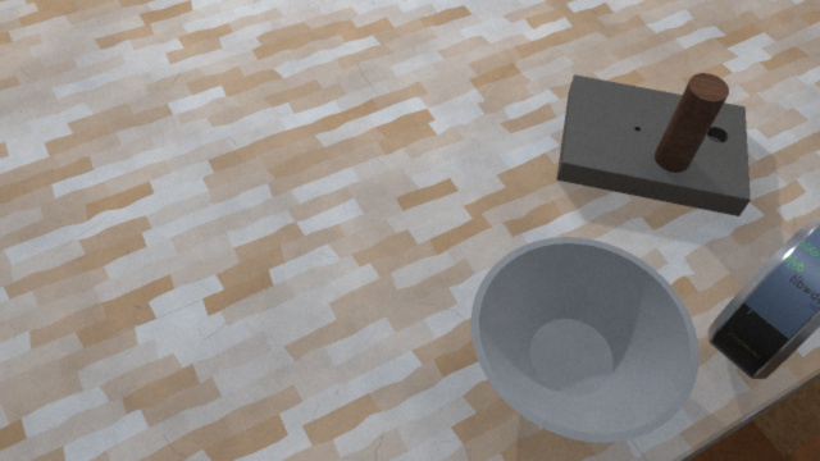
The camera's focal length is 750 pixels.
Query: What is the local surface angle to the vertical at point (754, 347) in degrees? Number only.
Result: 8
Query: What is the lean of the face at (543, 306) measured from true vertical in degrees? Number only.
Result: 49
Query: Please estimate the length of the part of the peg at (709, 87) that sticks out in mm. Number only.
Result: 61
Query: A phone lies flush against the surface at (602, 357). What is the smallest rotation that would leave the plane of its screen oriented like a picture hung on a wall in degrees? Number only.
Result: 90
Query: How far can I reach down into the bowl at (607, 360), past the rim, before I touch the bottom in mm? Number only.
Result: 29
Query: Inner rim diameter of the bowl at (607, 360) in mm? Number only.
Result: 105
